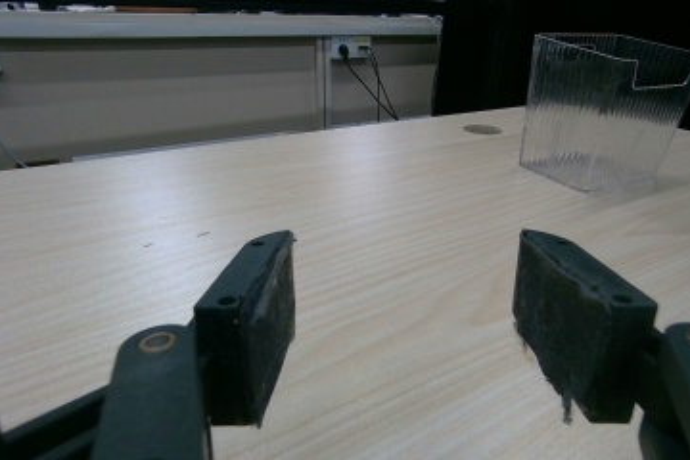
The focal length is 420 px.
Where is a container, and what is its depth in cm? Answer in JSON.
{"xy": [612, 81], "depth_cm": 30.2}
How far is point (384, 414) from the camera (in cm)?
15.4
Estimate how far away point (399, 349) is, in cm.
18.4
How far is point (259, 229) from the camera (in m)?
0.27
